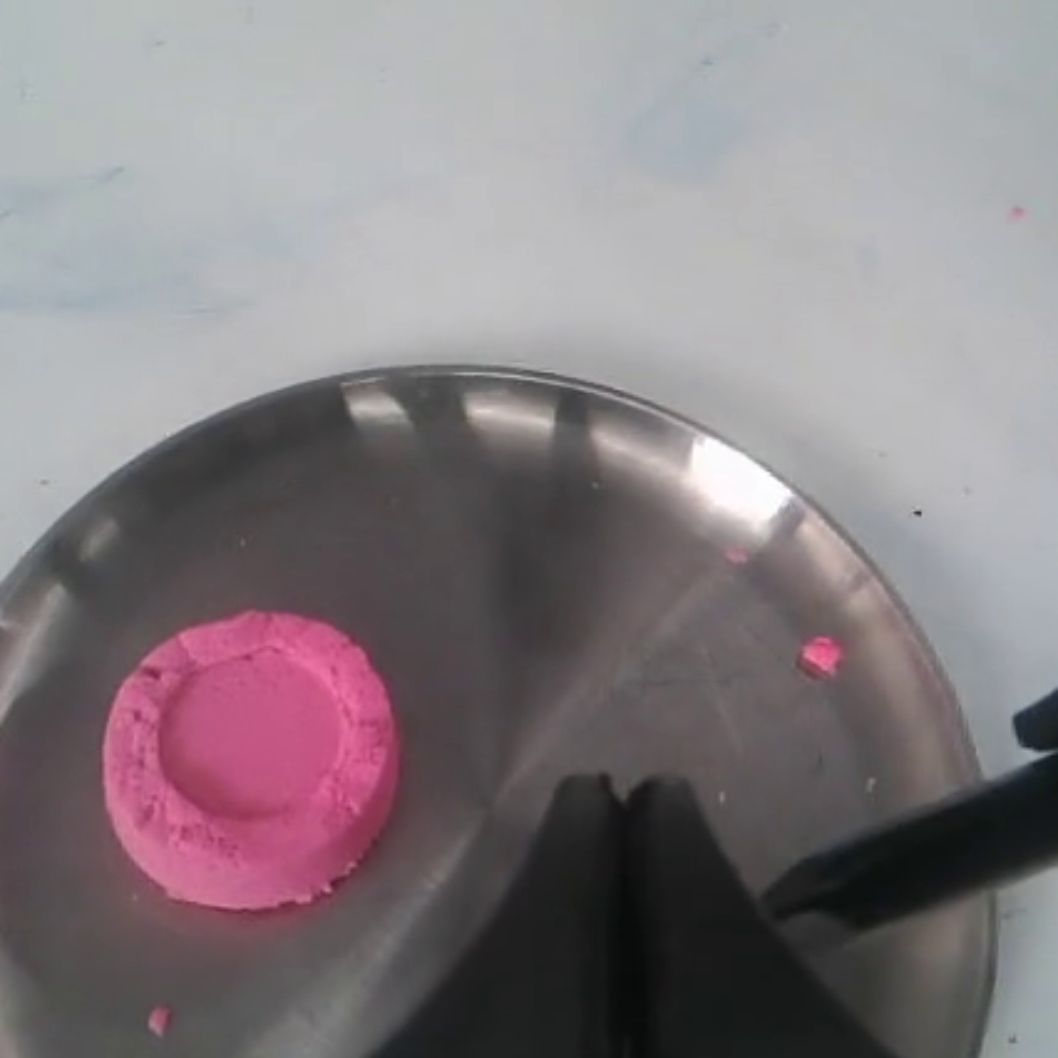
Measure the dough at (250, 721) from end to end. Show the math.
Actual span ≈ 6.9 cm
Edges: (250, 612), (250, 910)
Span in pixels = 910 − 612 = 298 px
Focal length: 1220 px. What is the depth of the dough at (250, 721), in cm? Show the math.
Distance from the camera = focal length × actual span / span in pixels = 1220 × 6.9 / 298 = 28.2 cm
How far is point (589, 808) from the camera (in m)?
0.107
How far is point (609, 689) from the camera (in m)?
0.340
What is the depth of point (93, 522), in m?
0.322
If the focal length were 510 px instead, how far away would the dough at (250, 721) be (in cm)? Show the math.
Distance from the camera = focal length × actual span / span in pixels = 510 × 6.9 / 298 = 11.8 cm
